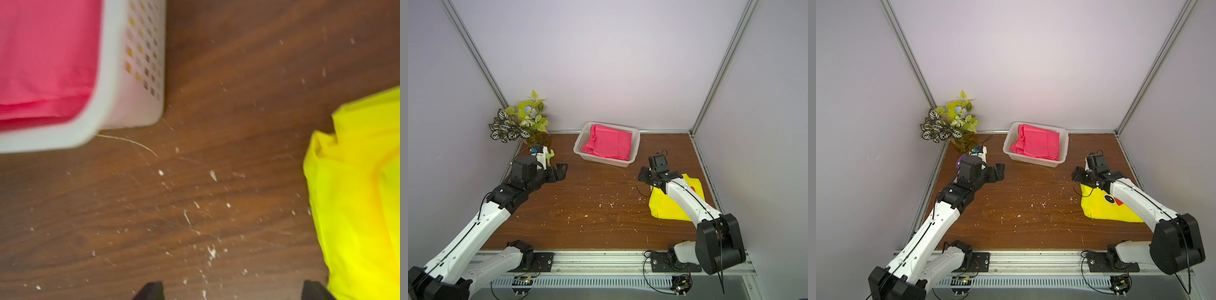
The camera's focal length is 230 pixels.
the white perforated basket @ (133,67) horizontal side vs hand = left
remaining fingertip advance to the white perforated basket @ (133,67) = 115 millimeters
